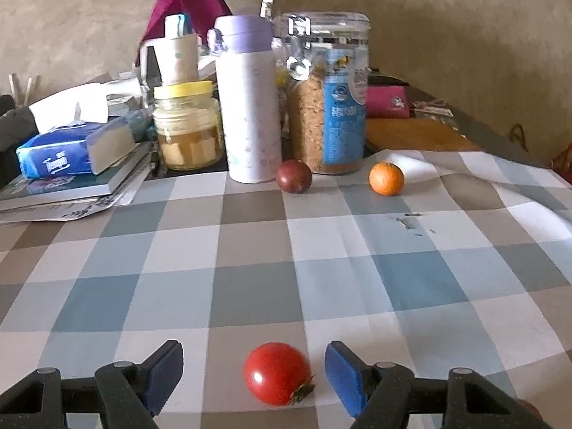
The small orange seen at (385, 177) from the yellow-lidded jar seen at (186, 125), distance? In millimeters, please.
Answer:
242mm
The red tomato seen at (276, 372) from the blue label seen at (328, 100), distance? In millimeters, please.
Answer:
291mm
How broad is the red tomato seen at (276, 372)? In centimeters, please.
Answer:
3.4cm
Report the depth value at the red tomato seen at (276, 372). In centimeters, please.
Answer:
17.0cm
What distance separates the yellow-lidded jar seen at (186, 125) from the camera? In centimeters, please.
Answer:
40.4cm
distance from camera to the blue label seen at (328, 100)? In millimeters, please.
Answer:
338mm
